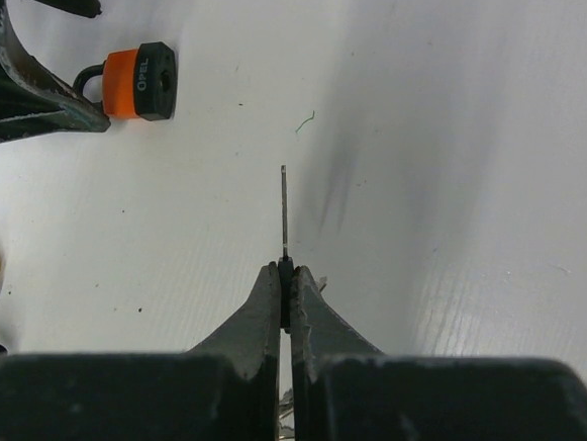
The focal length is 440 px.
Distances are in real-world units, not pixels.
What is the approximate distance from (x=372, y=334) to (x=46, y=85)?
213mm

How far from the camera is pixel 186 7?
289 millimetres

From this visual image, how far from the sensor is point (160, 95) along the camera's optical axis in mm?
268

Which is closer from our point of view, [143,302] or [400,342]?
[400,342]

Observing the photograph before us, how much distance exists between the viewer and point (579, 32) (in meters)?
0.235

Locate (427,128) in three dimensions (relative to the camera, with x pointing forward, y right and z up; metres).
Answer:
(0.248, 0.076, 0.052)

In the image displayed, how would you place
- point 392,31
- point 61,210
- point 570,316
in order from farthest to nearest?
point 61,210 > point 392,31 > point 570,316

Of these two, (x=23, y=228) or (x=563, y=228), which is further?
(x=23, y=228)

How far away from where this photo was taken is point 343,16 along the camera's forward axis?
265 mm

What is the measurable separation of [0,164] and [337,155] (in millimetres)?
243

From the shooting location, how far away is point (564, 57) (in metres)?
0.235

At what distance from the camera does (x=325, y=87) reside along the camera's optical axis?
0.263 m

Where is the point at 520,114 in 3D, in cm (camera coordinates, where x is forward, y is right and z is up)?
(23.7, 12.4, 5.7)

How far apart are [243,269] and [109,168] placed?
0.116 metres

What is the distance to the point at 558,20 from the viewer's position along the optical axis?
0.238 m

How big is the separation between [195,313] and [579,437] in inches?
10.01

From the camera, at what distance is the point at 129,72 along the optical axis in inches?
10.57

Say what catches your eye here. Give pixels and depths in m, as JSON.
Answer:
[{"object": "padlock", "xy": [133, 82], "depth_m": 0.266}]
